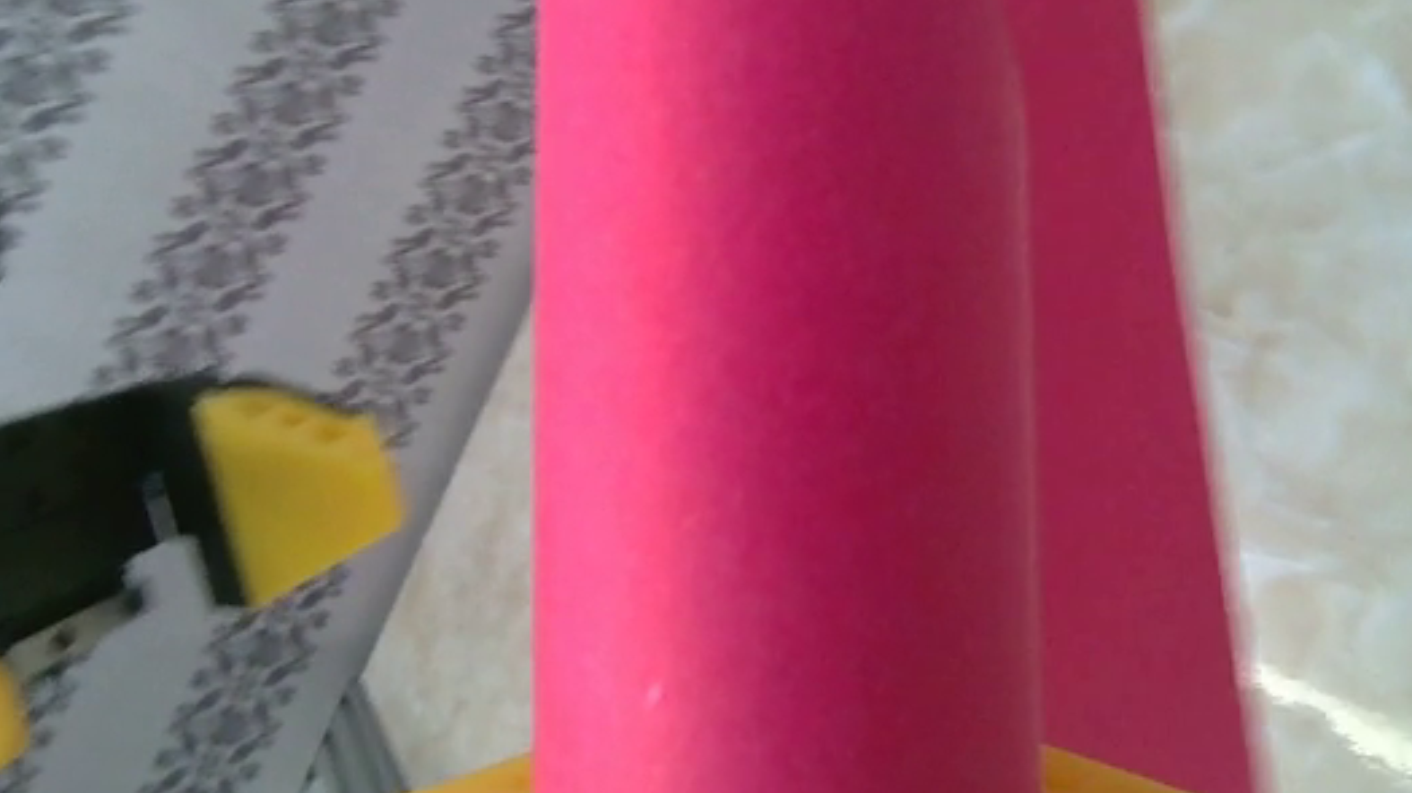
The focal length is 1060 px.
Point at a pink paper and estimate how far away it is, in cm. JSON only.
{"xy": [783, 791], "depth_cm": 5.1}
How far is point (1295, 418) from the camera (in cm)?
28.9
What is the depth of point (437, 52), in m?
0.742
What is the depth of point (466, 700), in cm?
60.8
